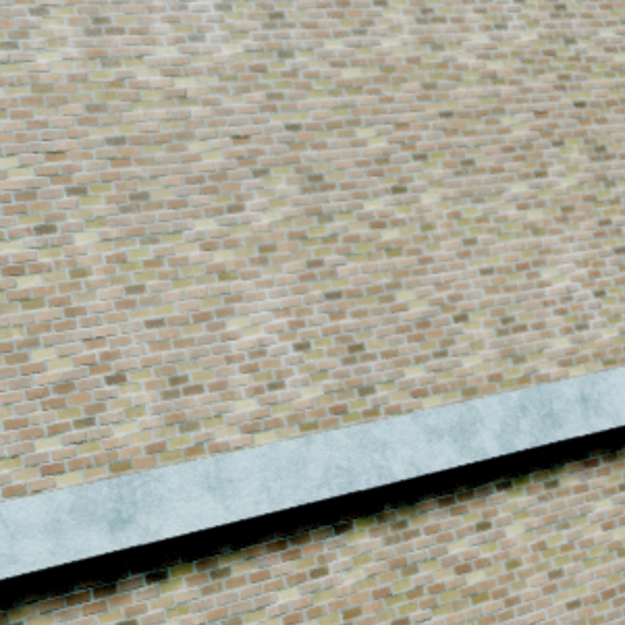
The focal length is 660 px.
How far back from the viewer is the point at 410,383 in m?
4.34

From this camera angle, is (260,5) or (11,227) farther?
(260,5)

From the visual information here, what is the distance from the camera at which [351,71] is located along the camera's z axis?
486 cm

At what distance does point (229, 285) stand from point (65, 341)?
104cm

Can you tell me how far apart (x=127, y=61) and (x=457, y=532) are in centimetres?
362

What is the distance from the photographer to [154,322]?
3938 mm

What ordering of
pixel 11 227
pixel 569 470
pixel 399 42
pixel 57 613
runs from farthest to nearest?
pixel 399 42, pixel 569 470, pixel 11 227, pixel 57 613

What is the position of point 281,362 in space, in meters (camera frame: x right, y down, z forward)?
(-0.20, 0.33, 4.11)

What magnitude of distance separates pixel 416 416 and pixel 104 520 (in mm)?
1983

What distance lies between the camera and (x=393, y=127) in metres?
4.84

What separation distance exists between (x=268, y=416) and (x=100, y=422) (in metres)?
0.99

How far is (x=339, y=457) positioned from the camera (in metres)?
3.94

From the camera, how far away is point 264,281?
4.23m

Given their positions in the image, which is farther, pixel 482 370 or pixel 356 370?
pixel 482 370

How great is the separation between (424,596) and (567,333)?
2120 millimetres

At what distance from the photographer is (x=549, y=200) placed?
200 inches

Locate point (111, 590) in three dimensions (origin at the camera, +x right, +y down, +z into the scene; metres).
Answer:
(-1.12, 1.54, 3.43)

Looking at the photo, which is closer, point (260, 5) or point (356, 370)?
point (356, 370)

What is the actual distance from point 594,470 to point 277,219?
2.76 metres

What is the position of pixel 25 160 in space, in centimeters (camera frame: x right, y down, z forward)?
(-169, -86, 398)

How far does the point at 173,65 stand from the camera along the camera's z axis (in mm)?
4448

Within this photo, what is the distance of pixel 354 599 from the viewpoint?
383 centimetres

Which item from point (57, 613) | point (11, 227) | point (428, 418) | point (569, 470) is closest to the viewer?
point (57, 613)
